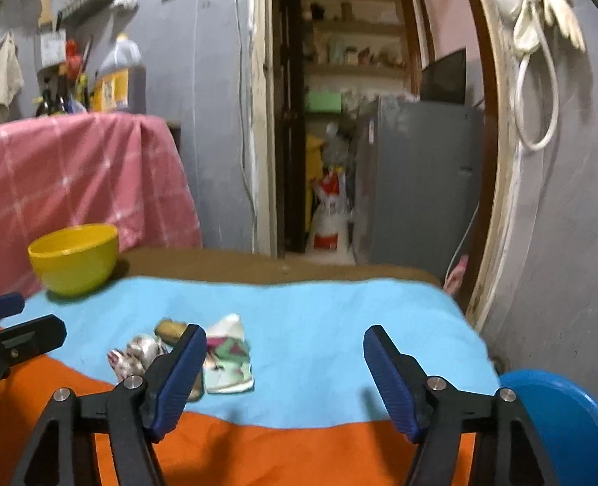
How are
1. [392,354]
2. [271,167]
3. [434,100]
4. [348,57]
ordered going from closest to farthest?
[392,354] < [271,167] < [434,100] < [348,57]

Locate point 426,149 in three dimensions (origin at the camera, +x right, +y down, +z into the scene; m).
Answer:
(0.506, -0.370, 0.926)

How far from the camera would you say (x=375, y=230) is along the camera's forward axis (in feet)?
3.533

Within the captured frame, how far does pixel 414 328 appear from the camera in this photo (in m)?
0.177

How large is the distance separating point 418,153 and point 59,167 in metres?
1.089

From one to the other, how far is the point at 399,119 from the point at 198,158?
0.736 metres

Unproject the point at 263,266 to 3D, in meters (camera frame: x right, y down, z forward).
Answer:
(-0.040, 0.027, 0.301)

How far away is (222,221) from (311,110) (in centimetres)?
121.4

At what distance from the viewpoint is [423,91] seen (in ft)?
3.993

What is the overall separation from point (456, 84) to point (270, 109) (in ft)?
2.889

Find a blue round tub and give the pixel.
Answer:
[563,443]

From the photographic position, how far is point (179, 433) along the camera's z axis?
11.5 cm

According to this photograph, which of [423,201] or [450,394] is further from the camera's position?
[423,201]

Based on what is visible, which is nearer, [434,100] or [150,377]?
[150,377]

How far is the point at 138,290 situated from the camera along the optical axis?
26.2 centimetres

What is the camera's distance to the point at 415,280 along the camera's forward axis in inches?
9.86

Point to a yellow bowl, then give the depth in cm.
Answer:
[74, 257], 21.9 cm

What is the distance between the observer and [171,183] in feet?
1.867

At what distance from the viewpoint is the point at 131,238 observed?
447 mm
